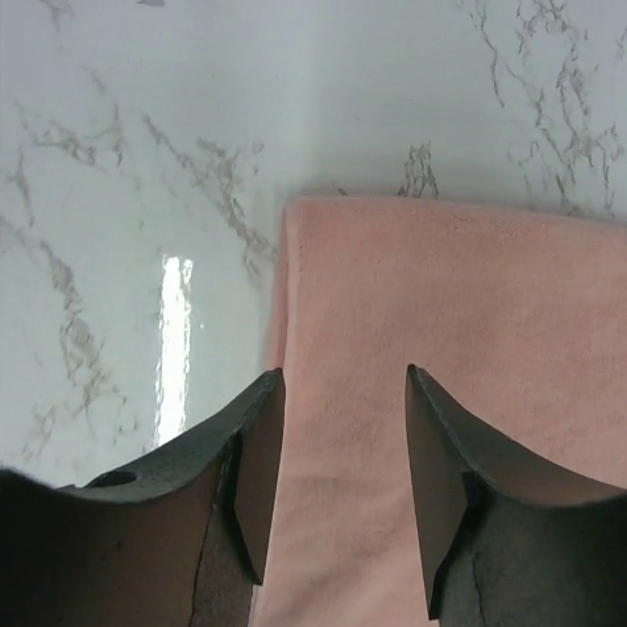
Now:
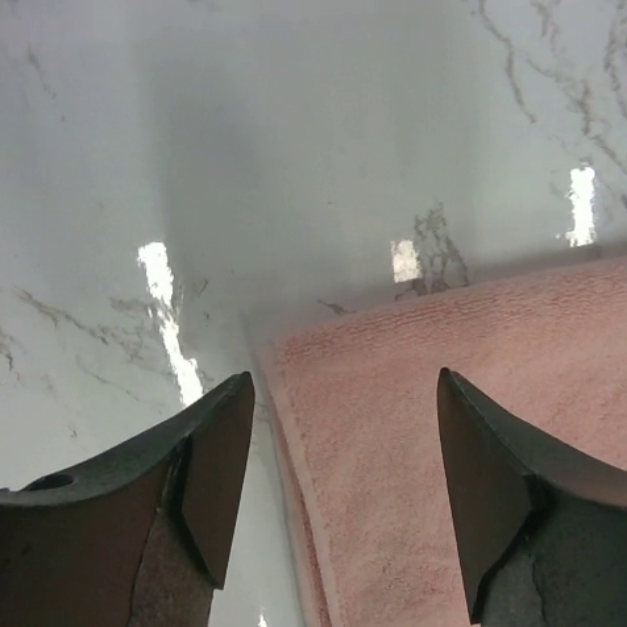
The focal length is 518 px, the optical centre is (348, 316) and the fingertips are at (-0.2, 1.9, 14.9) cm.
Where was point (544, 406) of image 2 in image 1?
[473, 309]
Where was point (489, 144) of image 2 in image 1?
[470, 112]
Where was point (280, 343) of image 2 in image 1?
[300, 204]
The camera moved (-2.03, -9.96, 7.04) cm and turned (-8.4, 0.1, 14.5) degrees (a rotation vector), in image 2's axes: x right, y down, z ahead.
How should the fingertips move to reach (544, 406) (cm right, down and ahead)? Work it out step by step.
Same point in image 1: (473, 309)
Lens distortion: small
Without the rotation = (473, 309) rotated by (8.4, -0.1, -14.5) degrees = (459, 201)
Shift in y = 201 - 406 = -205 px
Pixels from centre = 201 - 316 = -115 px
Depth = (focal length · move down - pixels from centre · move ahead) / shift = (518 · (-9.96) - (-115) · 7.04) / (-205) = (-5159.28 - (-809.6)) / (-205) = -4349.68 / (-205) = 21.2 cm
Right of the camera = (x - centre x) · depth / focal length = (544 - 348) · 21.2 / 518 = 8.0 cm
Down from the camera = (y - centre y) · depth / focal length = (406 - 316) · 21.2 / 518 = 3.7 cm
From the fingertips = (right, down, depth) - fingertips = (8.0, 3.7, 21.2) - (-0.2, 1.9, 14.9) = (8.2, 1.8, 6.3) cm
Between the fingers? no
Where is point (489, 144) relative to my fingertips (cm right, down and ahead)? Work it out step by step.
Same point in image 1: (470, 112)
Lens distortion: small
Without the rotation = (470, 112) rotated by (8.4, -0.1, -14.5) degrees = (409, -8)
Shift in y = -8 - 144 = -152 px
Pixels from centre = -8 - 316 = -324 px
Depth = (focal length · move down - pixels from centre · move ahead) / shift = (518 · (-9.96) - (-324) · 7.04) / (-152) = (-5159.28 - (-2280.96)) / (-152) = -2878.32 / (-152) = 18.9 cm
Right of the camera = (x - centre x) · depth / focal length = (489 - 348) · 18.9 / 518 = 5.1 cm
Down from the camera = (y - centre y) · depth / focal length = (144 - 316) · 18.9 / 518 = -6.3 cm
From the fingertips = (right, down, depth) - fingertips = (5.1, -6.3, 18.9) - (-0.2, 1.9, 14.9) = (5.3, -8.2, 4.0) cm
Between the fingers? no
